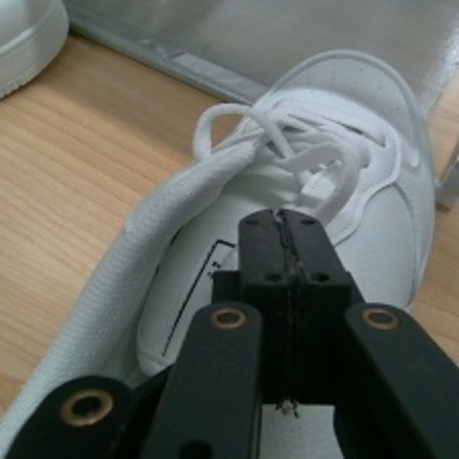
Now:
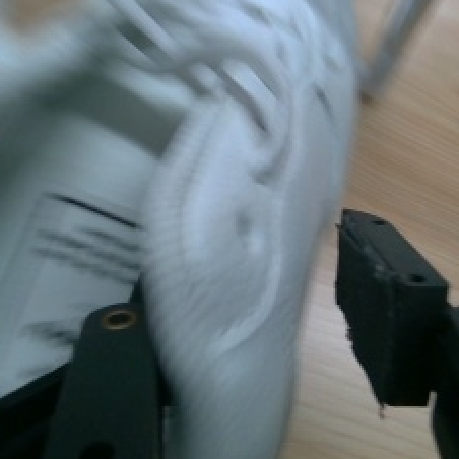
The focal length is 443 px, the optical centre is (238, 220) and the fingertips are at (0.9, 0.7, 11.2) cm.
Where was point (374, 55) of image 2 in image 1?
[450, 174]
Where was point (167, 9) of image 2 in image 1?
[295, 132]
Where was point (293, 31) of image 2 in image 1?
[381, 143]
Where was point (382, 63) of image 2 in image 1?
[458, 181]
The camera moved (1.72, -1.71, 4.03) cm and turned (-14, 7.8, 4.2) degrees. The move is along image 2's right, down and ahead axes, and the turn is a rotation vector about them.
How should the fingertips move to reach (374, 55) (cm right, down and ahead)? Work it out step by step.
Same point in image 1: (450, 174)
Lens distortion: small
Without the rotation = (450, 174) rotated by (14, -7.8, -4.2) degrees = (382, 51)
Disparity in x = 382 - 374 = 8 px, too small to triangulate
Depth by eye ~ 19.5 cm
Right of the camera = (x - centre x) * depth / focal length = (374 - 238) * 19.5 / 443 = 6.0 cm
Down from the camera = (y - centre y) * depth / focal length = (55 - 220) * 19.5 / 443 = -7.3 cm
From the fingertips = (right, down, depth) - fingertips = (6.0, -7.3, 19.5) - (0.9, 0.7, 11.2) = (5.1, -8.0, 8.3) cm
Between the fingers? no
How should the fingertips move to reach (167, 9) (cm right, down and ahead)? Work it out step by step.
Same point in image 1: (295, 132)
Lens distortion: small
Without the rotation = (295, 132) rotated by (14, -7.8, -4.2) degrees = (225, 10)
Disparity in x = 225 - 167 = 58 px
Pixels from centre = 225 - 238 = -13 px
Depth = (focal length * move right - pixels from centre * move ahead) / disparity = (443 * 1.72 - (-13) * 4.03) / 58 = (761.96 - (-52.39)) / 58 = 814.35 / 58 = 14.0 cm
Right of the camera = (x - centre x) * depth / focal length = (167 - 238) * 14.0 / 443 = -2.2 cm
Down from the camera = (y - centre y) * depth / focal length = (9 - 220) * 14.0 / 443 = -6.7 cm
From the fingertips = (right, down, depth) - fingertips = (-2.2, -6.7, 14.0) - (0.9, 0.7, 11.2) = (-3.1, -7.4, 2.8) cm
Between the fingers? no
